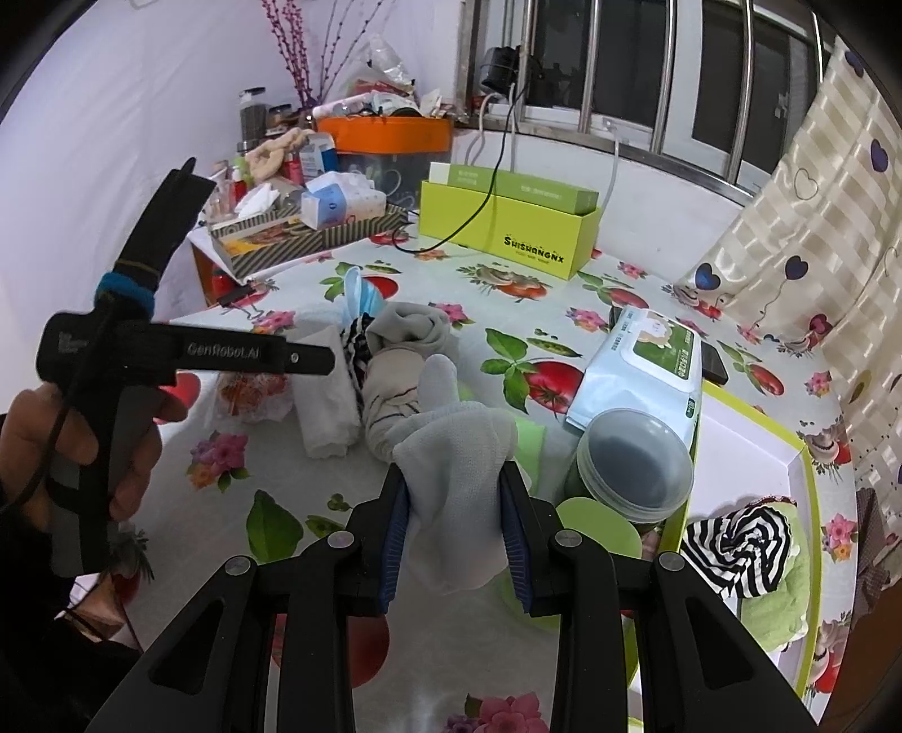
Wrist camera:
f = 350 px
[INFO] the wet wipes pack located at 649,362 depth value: 216 millimeters
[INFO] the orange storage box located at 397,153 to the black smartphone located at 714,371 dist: 633 millimeters
